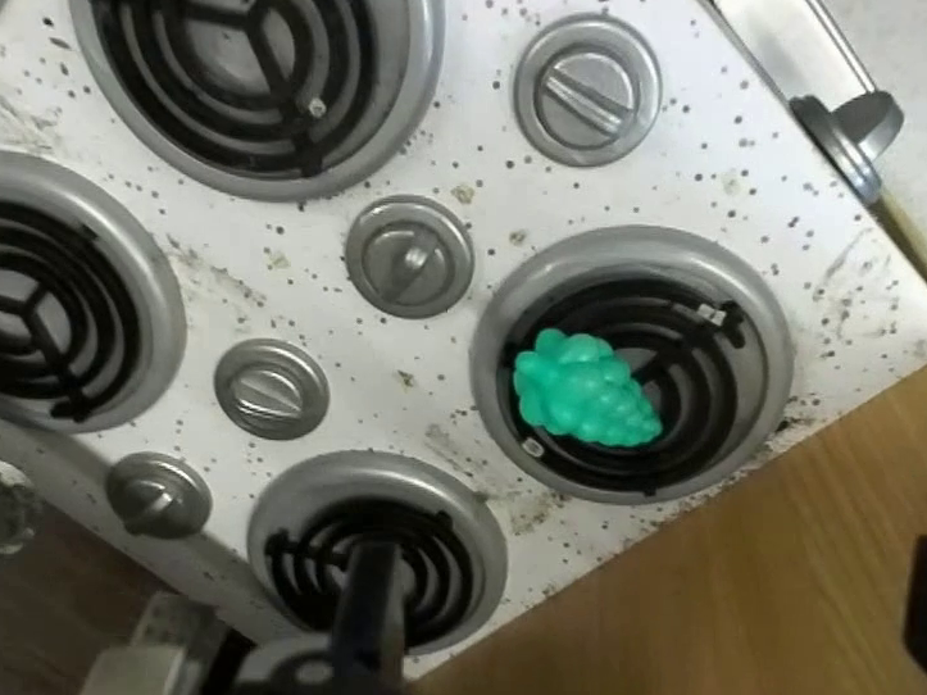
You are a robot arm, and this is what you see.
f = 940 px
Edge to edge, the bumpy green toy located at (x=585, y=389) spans 5.5 cm.
